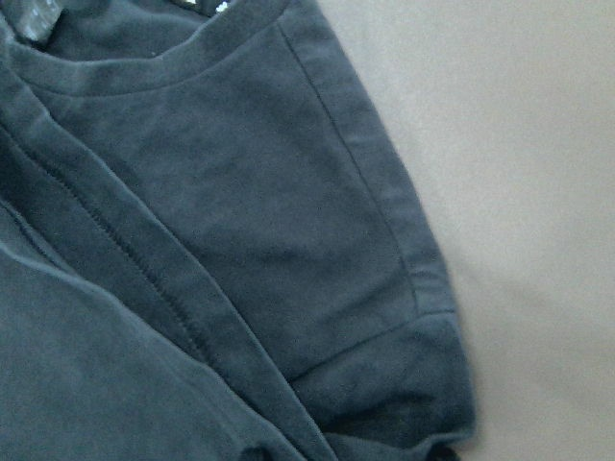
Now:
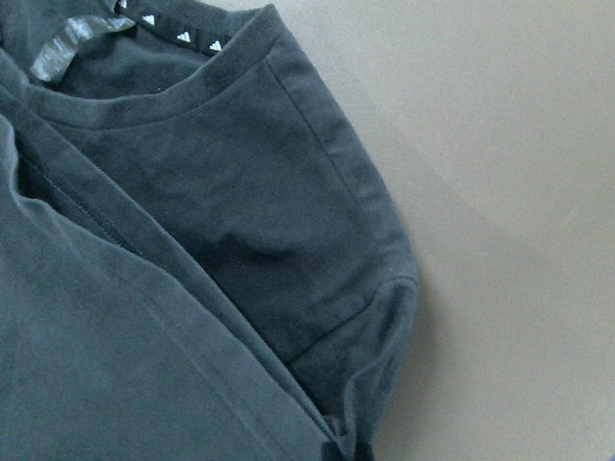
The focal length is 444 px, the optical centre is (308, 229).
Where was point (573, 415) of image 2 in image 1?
out of view
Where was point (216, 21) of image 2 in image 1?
out of view
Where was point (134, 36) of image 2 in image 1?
out of view
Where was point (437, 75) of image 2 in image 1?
out of view
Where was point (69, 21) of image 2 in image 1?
out of view
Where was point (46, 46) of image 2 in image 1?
out of view
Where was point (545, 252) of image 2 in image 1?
out of view
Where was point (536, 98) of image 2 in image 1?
out of view
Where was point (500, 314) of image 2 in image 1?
out of view
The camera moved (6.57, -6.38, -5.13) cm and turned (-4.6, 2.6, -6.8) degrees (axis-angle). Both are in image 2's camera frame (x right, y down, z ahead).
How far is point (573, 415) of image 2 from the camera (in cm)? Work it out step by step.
Match in image 1: out of view, so can't triangulate
Estimated depth ≈ 18.2 cm
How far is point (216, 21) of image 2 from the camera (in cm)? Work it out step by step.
Match in image 1: out of view, so can't triangulate
Estimated depth ≈ 23.7 cm
